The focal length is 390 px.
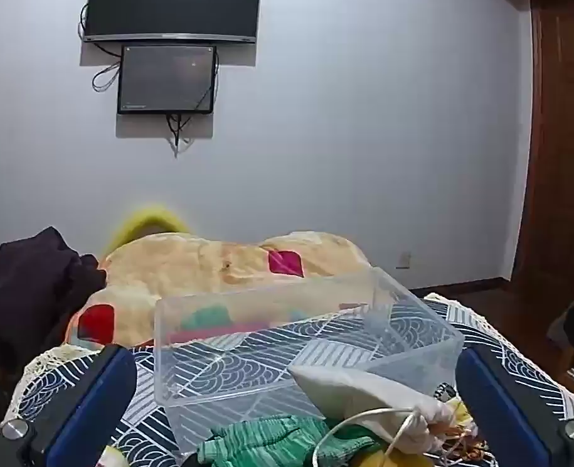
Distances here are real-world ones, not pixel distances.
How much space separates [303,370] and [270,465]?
0.07 meters

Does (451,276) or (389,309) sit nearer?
(389,309)

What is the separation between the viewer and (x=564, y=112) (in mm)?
1750

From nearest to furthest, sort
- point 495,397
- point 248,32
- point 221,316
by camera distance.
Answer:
1. point 495,397
2. point 221,316
3. point 248,32

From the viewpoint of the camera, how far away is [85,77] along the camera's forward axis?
1.38m

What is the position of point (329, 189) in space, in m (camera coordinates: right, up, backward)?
(0.201, 0.212, -1.836)

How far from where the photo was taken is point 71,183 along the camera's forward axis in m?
1.48

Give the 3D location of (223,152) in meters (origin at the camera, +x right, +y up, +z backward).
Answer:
(-0.280, 0.352, -1.648)

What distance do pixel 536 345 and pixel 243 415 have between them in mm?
1932

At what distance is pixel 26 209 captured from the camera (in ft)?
4.70

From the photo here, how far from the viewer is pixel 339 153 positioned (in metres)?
1.80

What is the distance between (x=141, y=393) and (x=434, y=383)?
0.28 m

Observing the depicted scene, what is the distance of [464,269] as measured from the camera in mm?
2242

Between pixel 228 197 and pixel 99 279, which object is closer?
pixel 99 279

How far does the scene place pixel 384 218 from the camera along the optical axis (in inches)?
77.48

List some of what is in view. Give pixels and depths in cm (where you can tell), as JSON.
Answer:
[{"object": "clear plastic box", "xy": [297, 341]}, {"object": "white drawstring pouch", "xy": [371, 393], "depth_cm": 21.6}, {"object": "folded beige blanket", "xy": [222, 266], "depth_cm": 88.6}]

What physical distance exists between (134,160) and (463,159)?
68.44 inches

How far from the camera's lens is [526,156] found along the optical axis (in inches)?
82.60
